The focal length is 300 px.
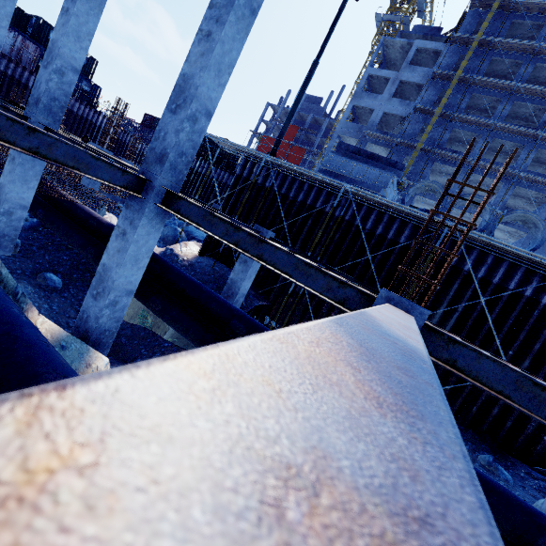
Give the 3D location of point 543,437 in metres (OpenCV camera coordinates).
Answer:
(9.02, 5.49, 10.46)

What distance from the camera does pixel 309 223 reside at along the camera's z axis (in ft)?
46.8

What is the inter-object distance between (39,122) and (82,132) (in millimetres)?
28717

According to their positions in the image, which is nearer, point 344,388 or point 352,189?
point 344,388

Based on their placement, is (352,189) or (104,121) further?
(104,121)

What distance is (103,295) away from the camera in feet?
19.5

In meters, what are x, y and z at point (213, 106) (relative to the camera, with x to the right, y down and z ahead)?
(-1.18, -3.29, 5.86)

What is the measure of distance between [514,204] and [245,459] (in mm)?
46512

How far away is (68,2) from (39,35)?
31.5 metres

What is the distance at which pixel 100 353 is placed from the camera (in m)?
5.89

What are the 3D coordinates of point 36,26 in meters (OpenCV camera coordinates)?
(-22.53, -23.41, 27.48)

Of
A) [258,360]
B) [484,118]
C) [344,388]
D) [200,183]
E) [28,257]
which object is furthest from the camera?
[484,118]

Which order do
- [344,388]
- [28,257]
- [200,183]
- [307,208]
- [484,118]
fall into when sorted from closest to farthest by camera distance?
1. [344,388]
2. [28,257]
3. [307,208]
4. [200,183]
5. [484,118]

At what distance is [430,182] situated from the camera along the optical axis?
1289 cm

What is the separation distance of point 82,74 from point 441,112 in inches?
1501

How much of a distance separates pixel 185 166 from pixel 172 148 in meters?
0.51

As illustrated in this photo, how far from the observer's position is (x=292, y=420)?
0.30m

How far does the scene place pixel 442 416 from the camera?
0.54 metres

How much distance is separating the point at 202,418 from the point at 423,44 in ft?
156

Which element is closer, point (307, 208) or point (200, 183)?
point (307, 208)

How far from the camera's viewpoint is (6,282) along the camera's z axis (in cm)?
506

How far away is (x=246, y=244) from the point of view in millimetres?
5040

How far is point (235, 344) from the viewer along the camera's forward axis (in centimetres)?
40
